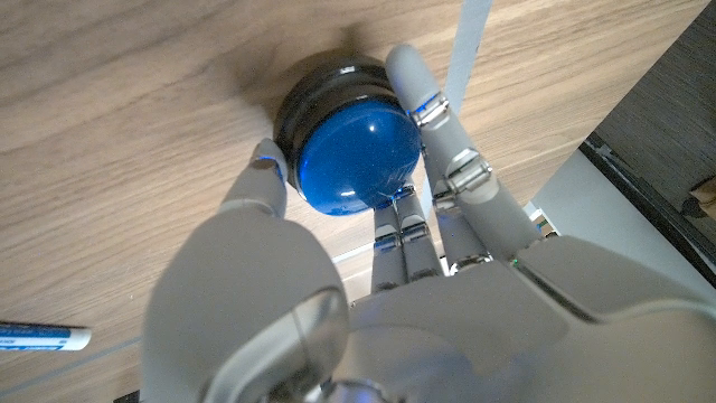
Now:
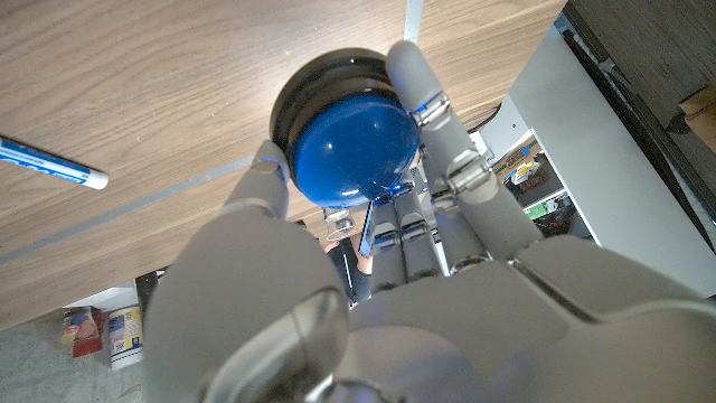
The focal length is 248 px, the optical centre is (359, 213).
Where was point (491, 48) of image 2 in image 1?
[508, 180]
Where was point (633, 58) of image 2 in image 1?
[629, 145]
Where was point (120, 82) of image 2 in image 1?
[117, 260]
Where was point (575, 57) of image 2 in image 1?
hidden
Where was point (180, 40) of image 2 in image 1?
[187, 221]
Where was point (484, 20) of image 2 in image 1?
[502, 164]
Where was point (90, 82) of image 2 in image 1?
[83, 265]
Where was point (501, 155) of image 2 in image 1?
hidden
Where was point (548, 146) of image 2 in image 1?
[560, 226]
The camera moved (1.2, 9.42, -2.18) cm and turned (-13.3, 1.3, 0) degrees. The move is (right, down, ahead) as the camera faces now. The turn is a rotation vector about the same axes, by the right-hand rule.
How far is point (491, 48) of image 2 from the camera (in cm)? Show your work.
Same point in image 1: (508, 180)
Lens distortion: small, but non-square pixels can throw off triangulation
Estimated depth ~ 35.0 cm
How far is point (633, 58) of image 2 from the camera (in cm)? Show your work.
Same point in image 1: (629, 145)
Lens distortion: small, but non-square pixels can throw off triangulation
Estimated depth ~ 126.3 cm
